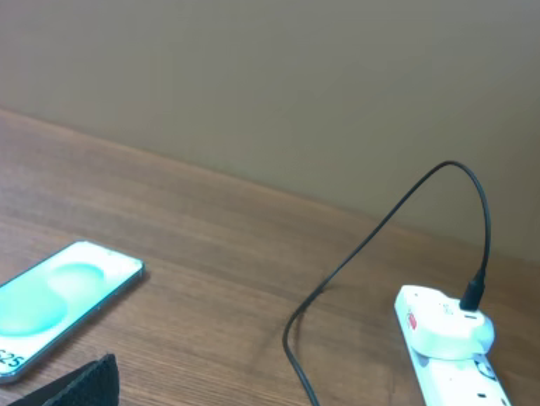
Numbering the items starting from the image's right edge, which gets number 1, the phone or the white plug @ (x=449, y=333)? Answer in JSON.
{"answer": "the white plug"}
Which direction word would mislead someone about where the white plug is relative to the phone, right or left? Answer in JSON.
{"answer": "left"}
